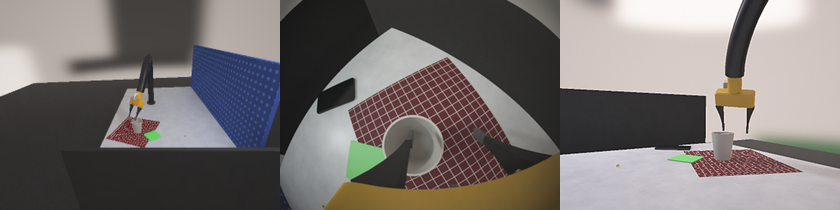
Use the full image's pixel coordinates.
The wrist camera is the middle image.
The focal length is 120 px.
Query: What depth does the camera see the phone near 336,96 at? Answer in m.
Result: Approx. 0.293 m
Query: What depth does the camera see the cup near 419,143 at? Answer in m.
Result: Approx. 0.238 m
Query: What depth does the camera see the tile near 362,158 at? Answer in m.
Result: Approx. 0.234 m
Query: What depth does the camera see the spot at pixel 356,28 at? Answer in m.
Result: Approx. 0.412 m
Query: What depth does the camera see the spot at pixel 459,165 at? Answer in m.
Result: Approx. 0.219 m
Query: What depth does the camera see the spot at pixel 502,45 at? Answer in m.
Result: Approx. 1.265 m
